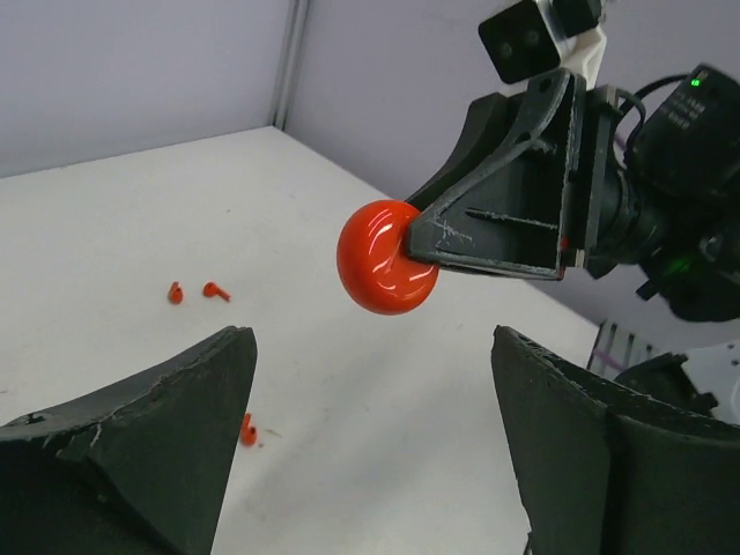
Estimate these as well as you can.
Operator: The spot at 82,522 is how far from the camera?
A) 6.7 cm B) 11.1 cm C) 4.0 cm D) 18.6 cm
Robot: A) 6.7 cm
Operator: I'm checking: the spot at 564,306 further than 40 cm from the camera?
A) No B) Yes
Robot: B) Yes
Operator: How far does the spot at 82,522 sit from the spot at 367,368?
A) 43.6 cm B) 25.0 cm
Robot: A) 43.6 cm
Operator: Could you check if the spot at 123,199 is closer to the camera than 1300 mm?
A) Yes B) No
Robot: A) Yes
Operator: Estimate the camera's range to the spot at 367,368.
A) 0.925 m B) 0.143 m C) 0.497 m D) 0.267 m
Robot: C) 0.497 m
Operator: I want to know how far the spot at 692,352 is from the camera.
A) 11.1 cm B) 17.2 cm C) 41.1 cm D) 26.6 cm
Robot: C) 41.1 cm
